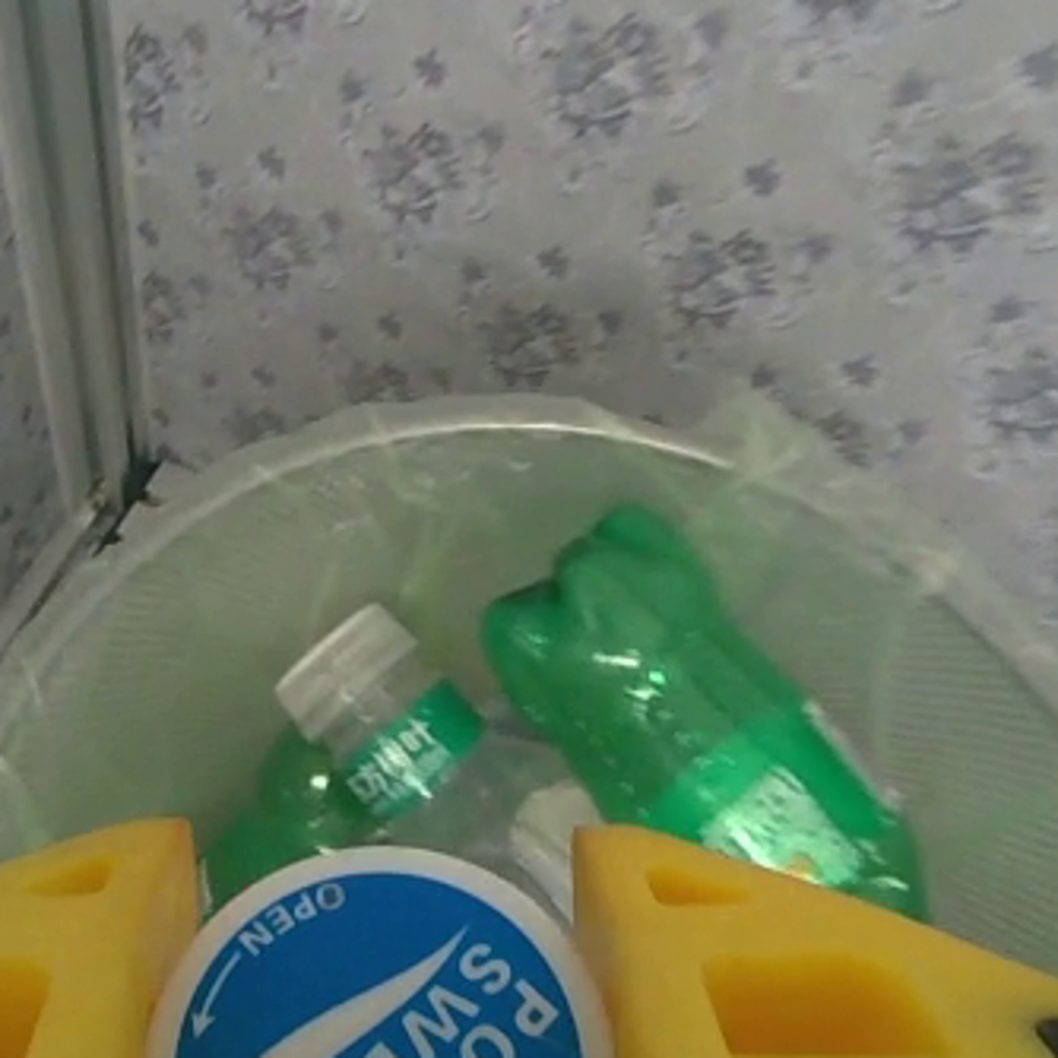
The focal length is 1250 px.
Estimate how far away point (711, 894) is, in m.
0.08
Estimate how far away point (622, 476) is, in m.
0.33
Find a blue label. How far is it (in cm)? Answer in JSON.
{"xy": [378, 1037], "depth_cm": 7.1}
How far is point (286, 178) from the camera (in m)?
0.49
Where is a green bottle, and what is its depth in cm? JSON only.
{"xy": [695, 742], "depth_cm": 29.3}
